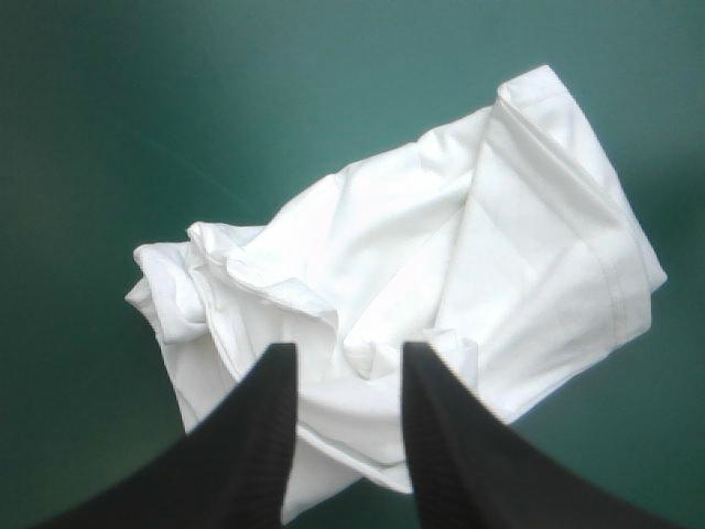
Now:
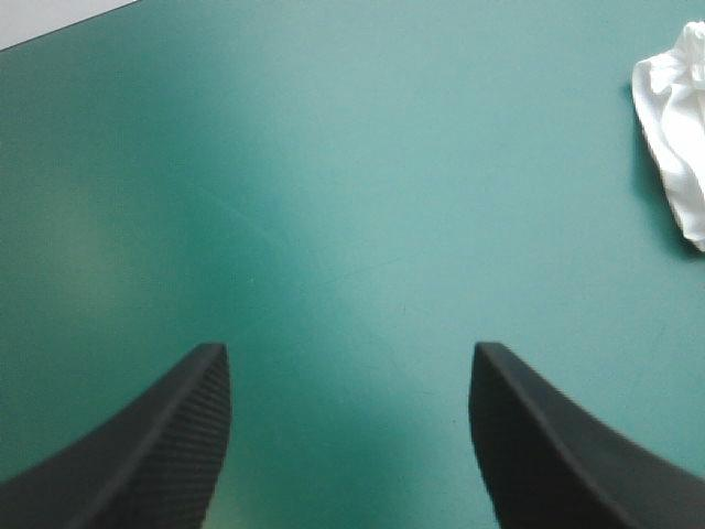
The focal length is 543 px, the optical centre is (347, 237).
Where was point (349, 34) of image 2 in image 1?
out of view
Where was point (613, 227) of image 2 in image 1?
[613, 142]
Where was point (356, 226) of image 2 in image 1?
[310, 156]
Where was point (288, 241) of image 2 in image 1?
[229, 178]
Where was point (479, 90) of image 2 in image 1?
out of view
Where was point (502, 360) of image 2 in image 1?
on the gripper
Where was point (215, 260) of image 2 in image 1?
[141, 205]
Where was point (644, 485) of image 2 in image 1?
on the gripper
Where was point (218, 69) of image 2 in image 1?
out of view
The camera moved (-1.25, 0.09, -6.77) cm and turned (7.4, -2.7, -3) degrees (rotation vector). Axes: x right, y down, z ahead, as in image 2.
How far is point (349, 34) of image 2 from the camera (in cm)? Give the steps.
Same point in image 1: out of view, so can't triangulate
Estimated depth: about 48.2 cm
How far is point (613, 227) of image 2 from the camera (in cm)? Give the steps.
Same point in image 1: (613, 142)
Lens distortion: small
Corrected for the turn = (613, 142) rotated by (-7.4, 2.7, 3) degrees = (645, 226)
Disparity in x = 645 - 613 = 32 px
Pixels from centre = 645 - 347 = 298 px
Depth = (focal length * move right - pixels from centre * move ahead) / disparity = (543 * (-1.25) - 298 * (-6.77)) / 32 = (-678.75 - (-2017.46)) / 32 = 1338.71 / 32 = 41.8 cm
